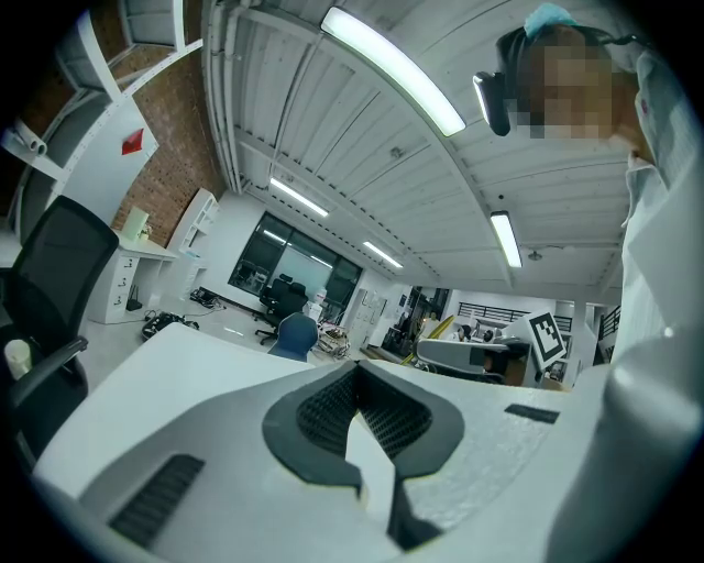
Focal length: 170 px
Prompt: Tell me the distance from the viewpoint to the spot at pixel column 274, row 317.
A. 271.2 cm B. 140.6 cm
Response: A

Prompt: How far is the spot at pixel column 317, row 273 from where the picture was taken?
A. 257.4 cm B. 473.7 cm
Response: B

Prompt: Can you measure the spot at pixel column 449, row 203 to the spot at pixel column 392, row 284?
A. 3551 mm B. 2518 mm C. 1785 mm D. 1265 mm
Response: A

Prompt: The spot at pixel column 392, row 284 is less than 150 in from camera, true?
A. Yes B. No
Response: B

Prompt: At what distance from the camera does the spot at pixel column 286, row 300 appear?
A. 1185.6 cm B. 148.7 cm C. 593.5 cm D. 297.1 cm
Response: D

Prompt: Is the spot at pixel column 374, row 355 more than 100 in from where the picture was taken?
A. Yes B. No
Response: A

